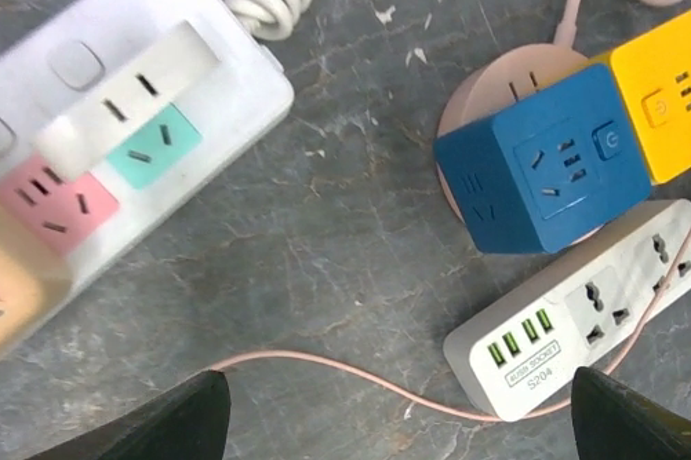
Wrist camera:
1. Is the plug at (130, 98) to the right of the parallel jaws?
No
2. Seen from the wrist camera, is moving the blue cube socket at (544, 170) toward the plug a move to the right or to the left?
Left
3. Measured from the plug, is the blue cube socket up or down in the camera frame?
Down
